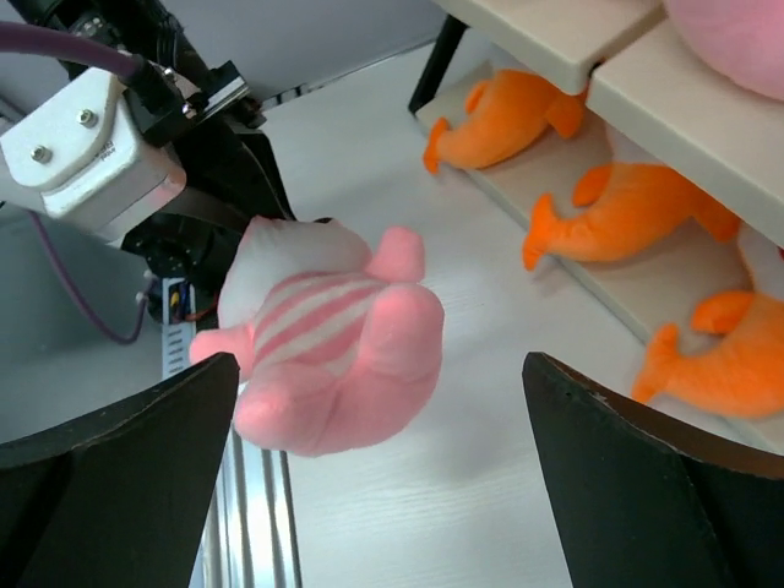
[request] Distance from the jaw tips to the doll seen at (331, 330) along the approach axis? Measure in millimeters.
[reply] 48
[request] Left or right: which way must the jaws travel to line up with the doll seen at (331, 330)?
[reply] left
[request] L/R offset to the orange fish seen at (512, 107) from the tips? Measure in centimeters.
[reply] 11.2 to the right
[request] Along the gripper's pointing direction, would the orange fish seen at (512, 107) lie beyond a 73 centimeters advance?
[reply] No
